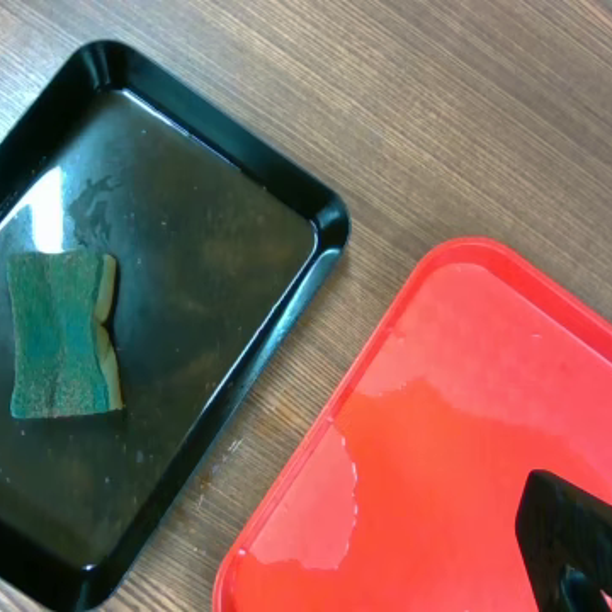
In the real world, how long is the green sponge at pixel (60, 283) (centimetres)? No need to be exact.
9 centimeters
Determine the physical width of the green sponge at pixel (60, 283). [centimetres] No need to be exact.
5 centimeters
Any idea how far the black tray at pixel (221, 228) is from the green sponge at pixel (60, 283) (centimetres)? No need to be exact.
10 centimeters
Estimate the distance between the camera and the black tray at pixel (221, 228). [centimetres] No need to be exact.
34 centimeters
